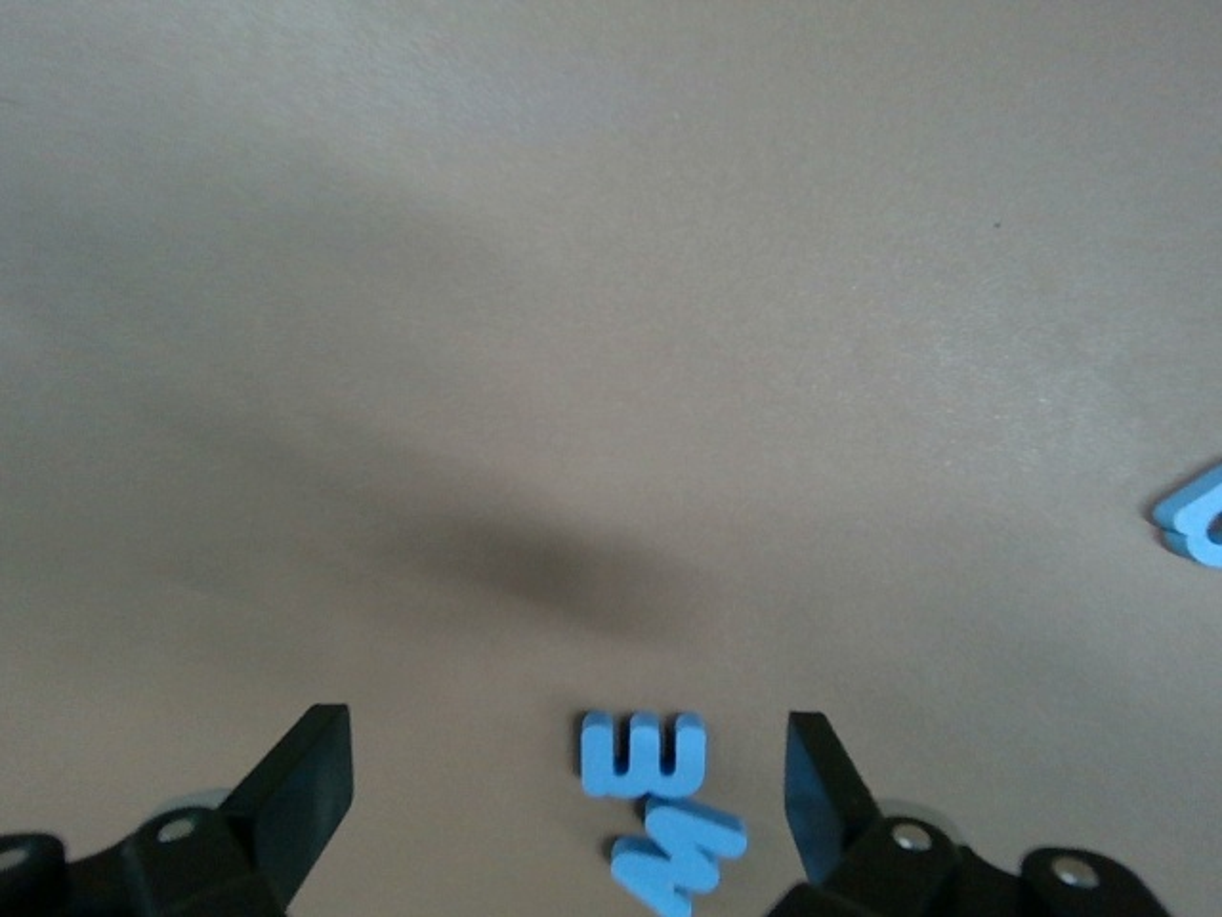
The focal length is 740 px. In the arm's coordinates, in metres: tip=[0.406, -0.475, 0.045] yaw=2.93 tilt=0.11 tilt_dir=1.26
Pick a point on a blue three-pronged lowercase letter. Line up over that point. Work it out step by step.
Blue three-pronged lowercase letter: at (642, 753)
Going straight down, the gripper lands at: (583, 639)
Offset right in the image ≈ 0.017 m
Offset up in the image ≈ -0.033 m
Image right, in the arm's axes = (cos(yaw), sin(yaw)) = (cos(2.93), sin(2.93)) = (-0.978, 0.210)
Image up, in the arm's axes = (-sin(yaw), cos(yaw)) = (-0.210, -0.978)
Move = offset right × image right + offset up × image up = 0.017 × (-0.978, 0.210) + (-0.033) × (-0.210, -0.978) = (-0.010, 0.036) m
Goal = tip + move = (0.406, -0.475) + (-0.010, 0.036) = (0.396, -0.439) m
Distance to move = √((-0.010)² + 0.036²) = 0.037 m
Lined up already (within 0.02 m)? 0.037 ≥ 0.02, so no
